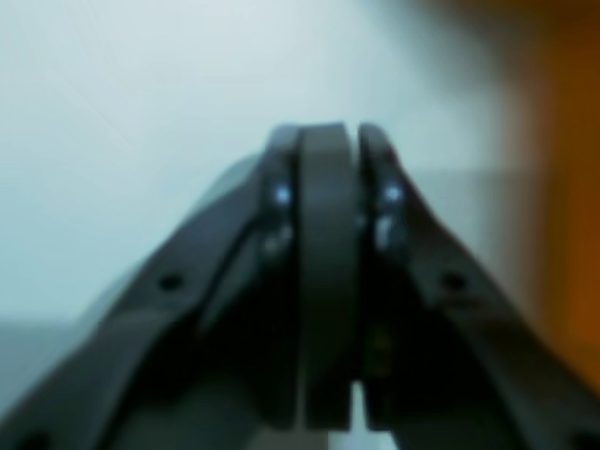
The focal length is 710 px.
Input: Based on this photo, what's the distance between point (509,257) and point (73,267) in cm?
Output: 8
Input: What's the camera depth reading for point (1,136) in cm?
Output: 12
Input: Compared with point (73,267), is point (553,423) closer to the camera?
Output: yes
Input: depth from camera for point (365,211)
Give it in cm.
Output: 10
Input: Quick one: depth of point (80,192) in cm?
Output: 12
Input: what is distance between point (442,3) and point (1,136)
Give it in cm.
Output: 8
